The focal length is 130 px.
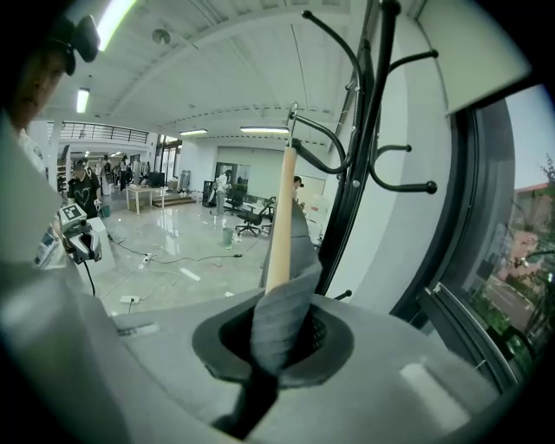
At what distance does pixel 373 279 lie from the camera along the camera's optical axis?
1.232 ft

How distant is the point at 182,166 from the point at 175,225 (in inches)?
133.86

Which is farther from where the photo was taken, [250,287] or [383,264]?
[250,287]

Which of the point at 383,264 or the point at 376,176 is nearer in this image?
the point at 376,176

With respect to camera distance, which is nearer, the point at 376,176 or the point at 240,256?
the point at 376,176

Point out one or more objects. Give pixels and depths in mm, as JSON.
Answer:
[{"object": "rack", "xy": [368, 146], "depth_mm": 173}]

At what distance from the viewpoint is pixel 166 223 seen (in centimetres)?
261.3

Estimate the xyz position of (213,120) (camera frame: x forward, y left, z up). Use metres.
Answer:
(2.774, 1.711, 2.668)

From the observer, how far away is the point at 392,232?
33.6cm

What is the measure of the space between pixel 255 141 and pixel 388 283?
15.397 ft

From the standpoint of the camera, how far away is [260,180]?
4193 mm

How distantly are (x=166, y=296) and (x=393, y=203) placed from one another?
78.08 inches

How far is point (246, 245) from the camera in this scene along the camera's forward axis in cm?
261.3

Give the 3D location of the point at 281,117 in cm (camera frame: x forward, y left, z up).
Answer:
(231.9, -7.1, 216.9)

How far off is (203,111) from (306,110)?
2.493 metres

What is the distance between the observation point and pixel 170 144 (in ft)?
13.388

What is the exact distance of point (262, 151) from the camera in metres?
3.965

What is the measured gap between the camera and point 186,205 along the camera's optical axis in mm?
4285
